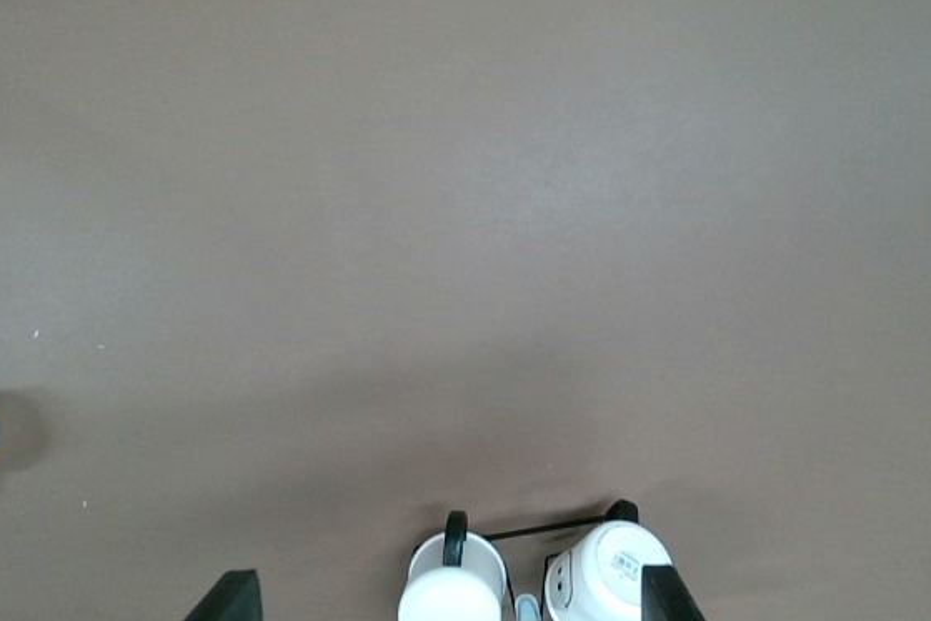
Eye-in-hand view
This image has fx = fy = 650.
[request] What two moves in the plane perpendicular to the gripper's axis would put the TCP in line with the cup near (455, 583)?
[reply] left by 2.0 cm; down by 18.6 cm
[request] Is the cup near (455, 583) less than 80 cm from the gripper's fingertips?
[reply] yes
